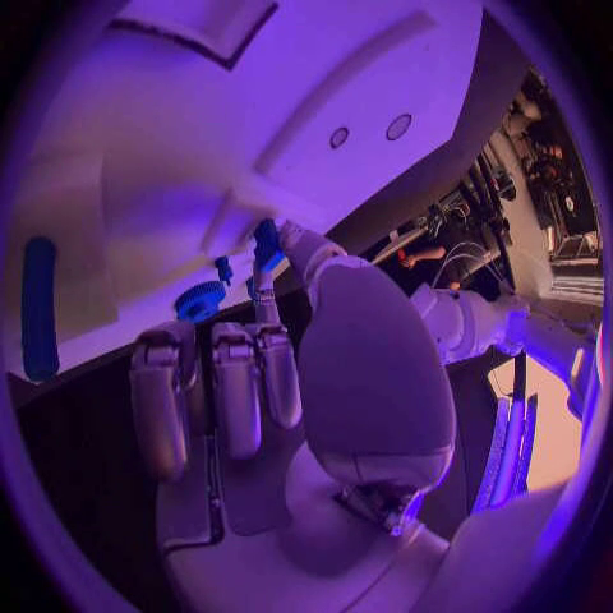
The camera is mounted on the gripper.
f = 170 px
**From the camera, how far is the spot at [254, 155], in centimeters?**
7.4 centimeters

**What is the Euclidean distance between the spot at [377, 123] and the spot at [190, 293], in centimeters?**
19.6 centimeters

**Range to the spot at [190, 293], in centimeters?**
15.7 centimeters

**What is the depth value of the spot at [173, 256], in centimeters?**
10.1 centimeters

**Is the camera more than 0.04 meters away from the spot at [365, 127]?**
Yep

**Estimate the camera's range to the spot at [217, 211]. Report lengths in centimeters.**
9.4 centimeters

